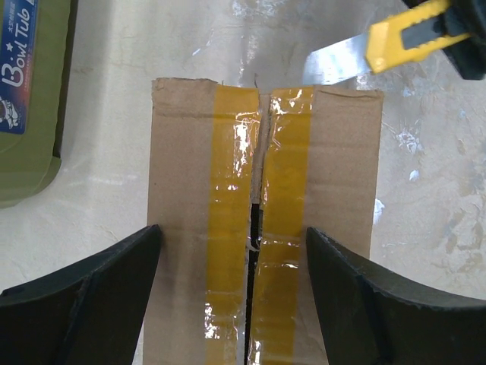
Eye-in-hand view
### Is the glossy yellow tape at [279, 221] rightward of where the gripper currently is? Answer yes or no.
Yes

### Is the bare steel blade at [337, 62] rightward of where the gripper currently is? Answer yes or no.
Yes

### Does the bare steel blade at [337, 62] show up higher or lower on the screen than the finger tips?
Higher

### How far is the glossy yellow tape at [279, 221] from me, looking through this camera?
14.2 centimetres

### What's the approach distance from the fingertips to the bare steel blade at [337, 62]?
6.2 centimetres

